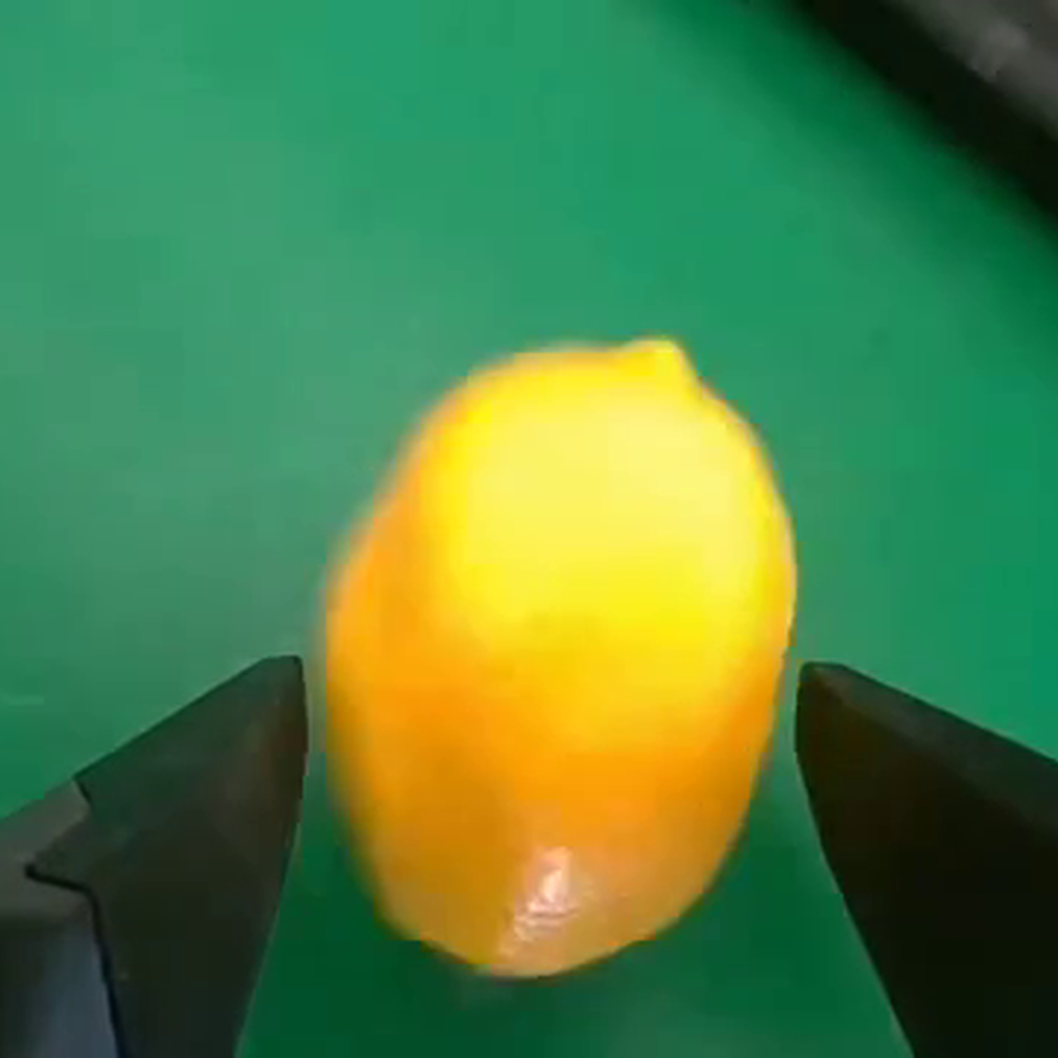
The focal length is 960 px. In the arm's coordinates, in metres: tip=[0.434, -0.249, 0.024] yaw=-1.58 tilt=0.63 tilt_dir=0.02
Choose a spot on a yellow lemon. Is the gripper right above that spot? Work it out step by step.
Yellow lemon: pixel (562, 598)
Spot straight below the gripper: (564, 695)
Offset right in the image ≈ -0.002 m
Offset up in the image ≈ 0.006 m
Image right, in the arm's axes = (cos(yaw), sin(yaw)) = (cos(-1.58), sin(-1.58)) = (-0.009, -1.000)
Image up, in the arm's axes = (-sin(yaw), cos(yaw)) = (1.000, -0.009)
Move = offset right × image right + offset up × image up = -0.002 × (-0.009, -1.000) + 0.006 × (1.000, -0.009) = (0.006, 0.002) m
New position = tip + move = (0.434, -0.249) + (0.006, 0.002) = (0.440, -0.247) m
Distance to move = √(0.006² + 0.002²) = 0.006 m
Lined up (within 0.02 m)? 0.006 < 0.02, so yes
